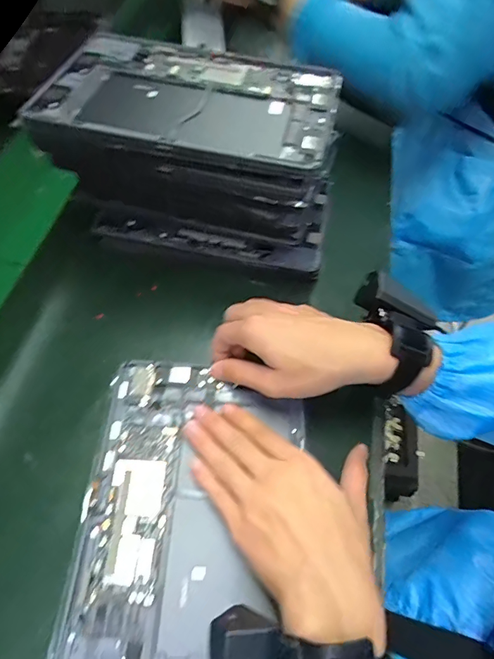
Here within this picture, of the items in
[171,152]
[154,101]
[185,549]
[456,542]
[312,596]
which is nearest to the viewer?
[312,596]

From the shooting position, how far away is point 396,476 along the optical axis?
2.795ft

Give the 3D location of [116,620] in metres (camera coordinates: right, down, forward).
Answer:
(-0.088, 0.198, 0.286)

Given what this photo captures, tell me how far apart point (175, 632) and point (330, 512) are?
0.13m

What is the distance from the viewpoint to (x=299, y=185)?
1.182 feet

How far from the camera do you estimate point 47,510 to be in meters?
0.34

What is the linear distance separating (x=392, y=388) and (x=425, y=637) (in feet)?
0.71

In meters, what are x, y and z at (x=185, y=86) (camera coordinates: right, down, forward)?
(-0.058, -0.229, 0.397)

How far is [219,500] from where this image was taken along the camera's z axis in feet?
1.04

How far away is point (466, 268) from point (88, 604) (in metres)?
0.68

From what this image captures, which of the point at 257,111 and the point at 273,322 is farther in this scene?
the point at 257,111

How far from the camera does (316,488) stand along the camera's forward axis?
0.29m

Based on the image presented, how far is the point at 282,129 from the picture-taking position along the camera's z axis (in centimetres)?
37.1

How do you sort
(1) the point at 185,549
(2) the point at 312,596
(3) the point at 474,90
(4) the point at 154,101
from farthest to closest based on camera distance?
1. (3) the point at 474,90
2. (4) the point at 154,101
3. (1) the point at 185,549
4. (2) the point at 312,596

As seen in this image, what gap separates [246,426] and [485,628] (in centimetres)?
24.9

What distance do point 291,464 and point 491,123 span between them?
57.0cm

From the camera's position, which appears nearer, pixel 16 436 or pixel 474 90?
pixel 16 436

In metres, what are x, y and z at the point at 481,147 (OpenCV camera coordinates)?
(0.340, -0.264, 0.613)

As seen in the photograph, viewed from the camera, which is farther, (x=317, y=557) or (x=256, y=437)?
(x=256, y=437)

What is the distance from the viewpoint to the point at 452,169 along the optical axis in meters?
0.61

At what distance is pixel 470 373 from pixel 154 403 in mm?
258

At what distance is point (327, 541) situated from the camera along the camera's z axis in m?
0.26

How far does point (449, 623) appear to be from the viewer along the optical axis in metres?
0.36
